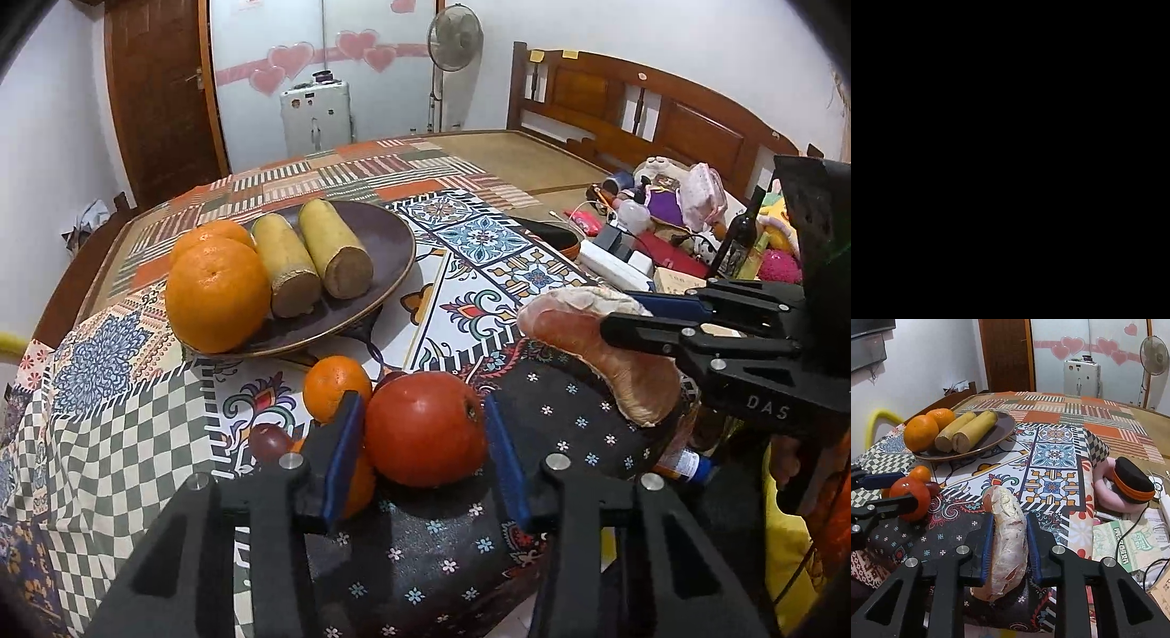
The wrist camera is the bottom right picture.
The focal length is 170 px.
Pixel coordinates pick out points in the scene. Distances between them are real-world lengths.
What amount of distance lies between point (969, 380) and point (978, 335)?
35.11 inches

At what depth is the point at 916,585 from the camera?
54 mm

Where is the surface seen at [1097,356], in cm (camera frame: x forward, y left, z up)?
(138.0, -102.5, 141.8)

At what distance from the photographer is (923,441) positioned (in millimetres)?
230

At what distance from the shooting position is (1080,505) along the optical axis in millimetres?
168

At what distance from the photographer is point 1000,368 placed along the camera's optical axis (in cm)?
238.5

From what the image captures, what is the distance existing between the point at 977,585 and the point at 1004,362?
9.666 ft

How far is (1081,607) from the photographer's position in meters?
0.04

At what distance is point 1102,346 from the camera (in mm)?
1273

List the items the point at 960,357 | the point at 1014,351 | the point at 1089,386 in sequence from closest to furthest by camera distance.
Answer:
the point at 1089,386
the point at 960,357
the point at 1014,351

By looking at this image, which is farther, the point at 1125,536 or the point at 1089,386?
the point at 1089,386

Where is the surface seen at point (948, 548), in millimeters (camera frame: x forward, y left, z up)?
(143, 58, -67)

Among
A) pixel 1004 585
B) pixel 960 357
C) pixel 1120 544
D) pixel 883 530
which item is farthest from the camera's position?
pixel 960 357

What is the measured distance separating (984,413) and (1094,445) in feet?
0.79

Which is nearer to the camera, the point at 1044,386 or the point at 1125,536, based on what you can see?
the point at 1125,536

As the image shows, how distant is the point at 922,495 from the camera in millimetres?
156

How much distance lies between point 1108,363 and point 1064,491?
2114 mm

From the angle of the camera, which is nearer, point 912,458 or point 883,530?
point 883,530

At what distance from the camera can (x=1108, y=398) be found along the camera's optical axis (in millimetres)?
1663

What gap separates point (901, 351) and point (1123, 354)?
2381 millimetres

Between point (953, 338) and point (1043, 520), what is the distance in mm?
2572

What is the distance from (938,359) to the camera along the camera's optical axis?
1.54m

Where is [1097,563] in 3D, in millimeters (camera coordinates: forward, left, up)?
(68, -44, -42)
